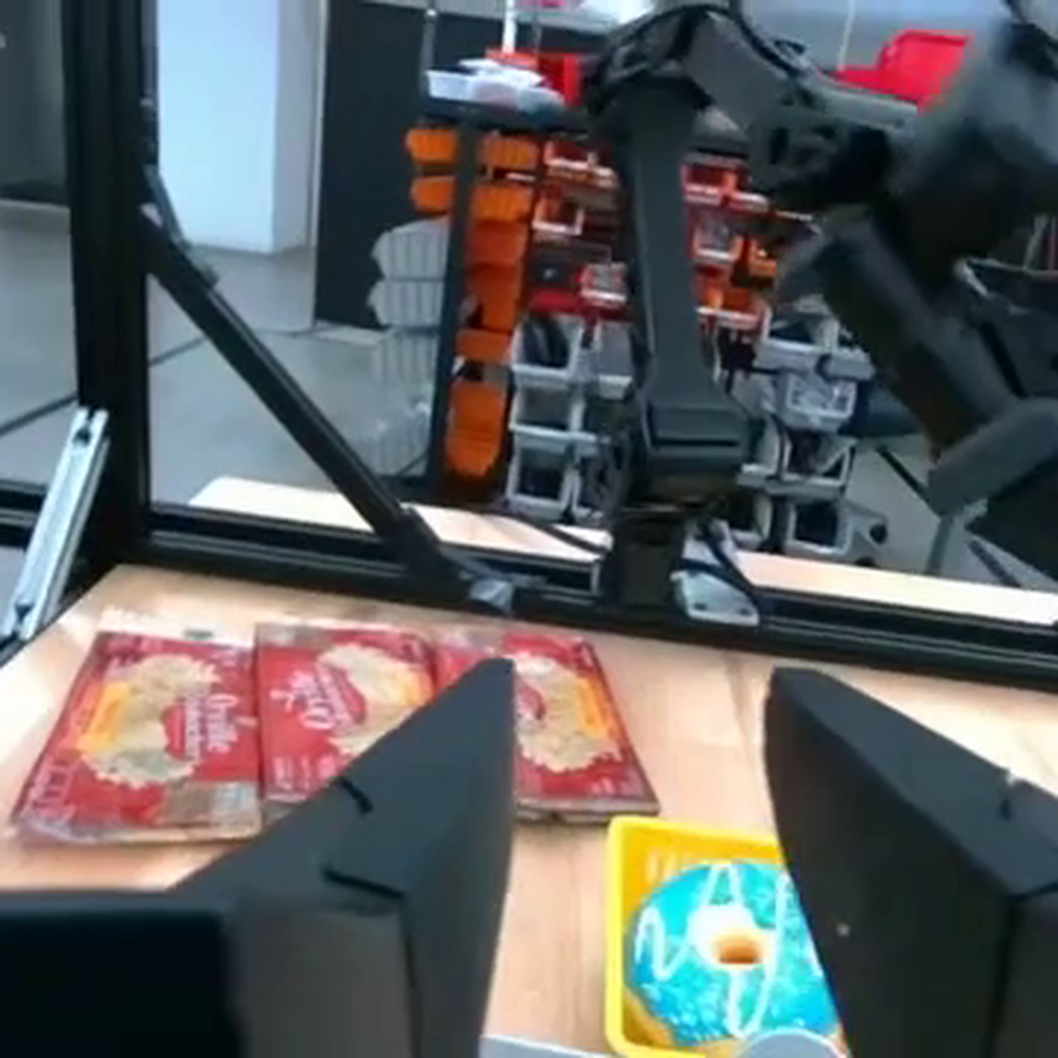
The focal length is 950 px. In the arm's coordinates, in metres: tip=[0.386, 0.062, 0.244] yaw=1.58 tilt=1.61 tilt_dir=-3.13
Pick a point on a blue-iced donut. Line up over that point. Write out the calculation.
Blue-iced donut: at (727, 983)
Going straight down, the gripper lands: below the image
Offset right in the image ≈ 0.068 m
Offset up in the image ≈ 0.149 m
Image right, in the arm's axes = (cos(yaw), sin(yaw)) = (cos(1.58), sin(1.58)) = (-0.009, 1.000)
Image up, in the arm's axes = (-sin(yaw), cos(yaw)) = (-1.000, -0.009)
Move = offset right * image right + offset up * image up = 0.068 * (-0.009, 1.000) + 0.149 * (-1.000, -0.009) = (-0.150, 0.067) m
Target = tip + move = (0.386, 0.062) + (-0.150, 0.067) = (0.236, 0.129) m
Length of the move = sqrt((-0.150)^2 + 0.067^2) = 0.164 m
Already lined up (within 0.02 m)? 0.164 >= 0.02, so no
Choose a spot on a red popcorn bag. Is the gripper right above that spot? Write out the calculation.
Red popcorn bag: at (342, 674)
Going straight down, the gripper lands: below the image
Offset right in the image ≈ -0.103 m
Offset up in the image ≈ 0.374 m
Image right, in the arm's axes = (cos(yaw), sin(yaw)) = (cos(1.58), sin(1.58)) = (-0.009, 1.000)
Image up, in the arm's axes = (-sin(yaw), cos(yaw)) = (-1.000, -0.009)
Move = offset right * image right + offset up * image up = -0.103 * (-0.009, 1.000) + 0.374 * (-1.000, -0.009) = (-0.373, -0.106) m
Target = tip + move = (0.386, 0.062) + (-0.373, -0.106) = (0.013, -0.044) m
Length of the move = sqrt((-0.373)^2 + (-0.106)^2) = 0.388 m
Lined up (within 0.02 m)? 0.388 >= 0.02, so no
